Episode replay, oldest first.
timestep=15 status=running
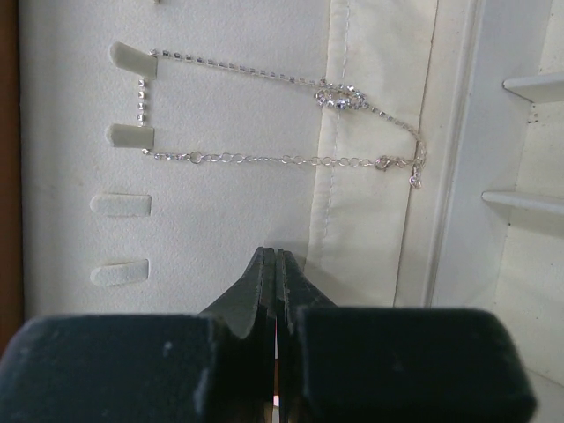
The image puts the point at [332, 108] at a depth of 14.9 centimetres.
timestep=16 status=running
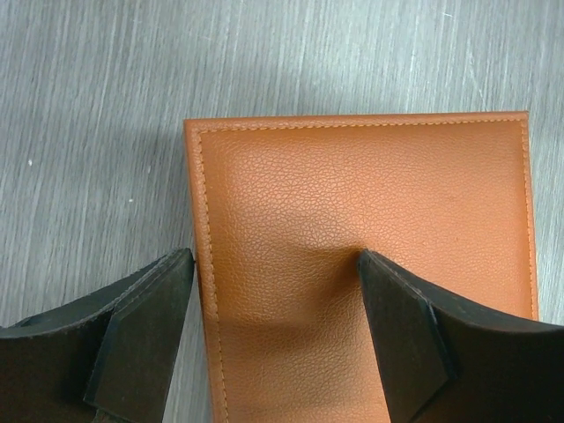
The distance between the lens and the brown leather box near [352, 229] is 15.1 centimetres.
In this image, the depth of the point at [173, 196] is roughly 21.6 centimetres.
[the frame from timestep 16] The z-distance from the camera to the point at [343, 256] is 15.1 centimetres.
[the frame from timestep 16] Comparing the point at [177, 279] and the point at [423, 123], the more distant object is the point at [423, 123].
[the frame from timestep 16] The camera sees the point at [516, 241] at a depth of 17.3 centimetres.
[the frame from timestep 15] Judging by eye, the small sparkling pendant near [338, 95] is 14.8 centimetres from the camera.
